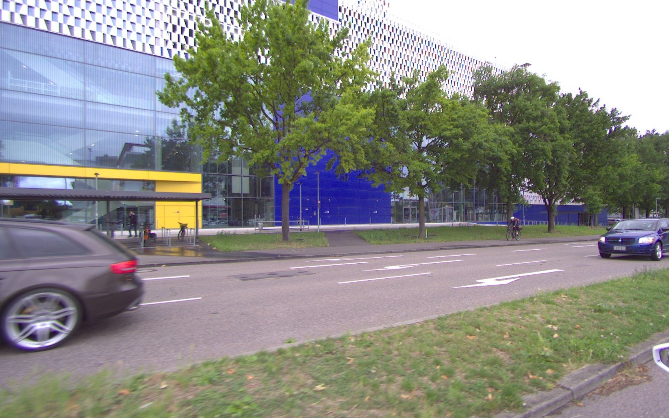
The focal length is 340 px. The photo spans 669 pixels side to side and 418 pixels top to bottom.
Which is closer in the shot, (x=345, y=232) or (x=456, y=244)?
(x=456, y=244)

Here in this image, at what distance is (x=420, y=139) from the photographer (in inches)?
1132

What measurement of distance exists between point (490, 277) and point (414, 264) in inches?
117

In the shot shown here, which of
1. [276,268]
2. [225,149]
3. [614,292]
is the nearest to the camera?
[614,292]

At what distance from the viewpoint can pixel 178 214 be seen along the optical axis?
3223cm

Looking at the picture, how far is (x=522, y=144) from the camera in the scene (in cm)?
2869

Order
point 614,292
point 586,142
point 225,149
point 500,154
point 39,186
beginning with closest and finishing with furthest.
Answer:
point 614,292 < point 39,186 < point 225,149 < point 500,154 < point 586,142

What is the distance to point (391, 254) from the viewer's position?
14395 mm

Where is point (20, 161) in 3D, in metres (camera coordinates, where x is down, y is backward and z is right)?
(-3.59, -25.77, -23.81)

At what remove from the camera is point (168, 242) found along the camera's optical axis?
4.55m

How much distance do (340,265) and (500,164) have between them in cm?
2175

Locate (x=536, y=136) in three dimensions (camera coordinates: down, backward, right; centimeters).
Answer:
(-585, -2774, 1609)

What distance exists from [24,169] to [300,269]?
27.9 m

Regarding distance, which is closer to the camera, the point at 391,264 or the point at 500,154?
the point at 391,264

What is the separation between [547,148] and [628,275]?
24.8 meters

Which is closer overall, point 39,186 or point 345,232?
point 39,186

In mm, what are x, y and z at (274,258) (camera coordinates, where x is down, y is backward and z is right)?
(1785, -13585, -2496)

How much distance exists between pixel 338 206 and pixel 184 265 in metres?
37.1

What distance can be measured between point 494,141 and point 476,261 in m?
15.4

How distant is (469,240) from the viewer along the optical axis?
2331 centimetres

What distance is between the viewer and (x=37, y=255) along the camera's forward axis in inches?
145

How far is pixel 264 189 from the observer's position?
49.7 m

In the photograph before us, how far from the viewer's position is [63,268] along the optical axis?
3.79m
